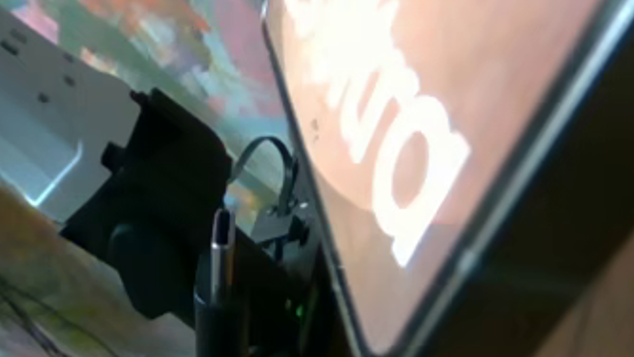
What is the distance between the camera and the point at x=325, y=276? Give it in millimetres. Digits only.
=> 375
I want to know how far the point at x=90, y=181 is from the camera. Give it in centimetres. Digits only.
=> 26.8
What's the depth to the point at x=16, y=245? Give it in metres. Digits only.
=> 1.399
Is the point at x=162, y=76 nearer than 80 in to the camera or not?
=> Yes.
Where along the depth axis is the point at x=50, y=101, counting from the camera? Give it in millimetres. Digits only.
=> 257
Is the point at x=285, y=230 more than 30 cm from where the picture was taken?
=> Yes.
